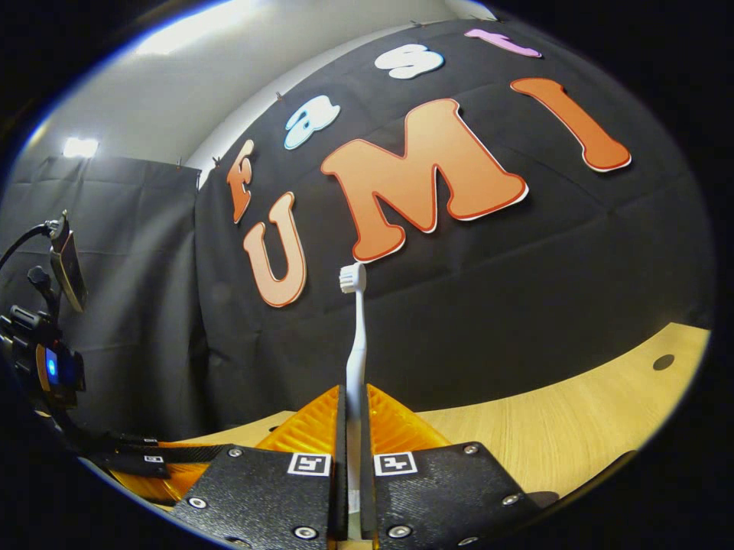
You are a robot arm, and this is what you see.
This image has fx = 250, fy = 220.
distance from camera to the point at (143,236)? ~73.6 centimetres
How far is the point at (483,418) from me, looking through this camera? ~30.8 centimetres
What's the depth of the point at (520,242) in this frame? ~33.9 centimetres
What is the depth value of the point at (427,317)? ~43.5 centimetres
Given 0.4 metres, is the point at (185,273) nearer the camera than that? no
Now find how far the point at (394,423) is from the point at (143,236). ~122.6 centimetres
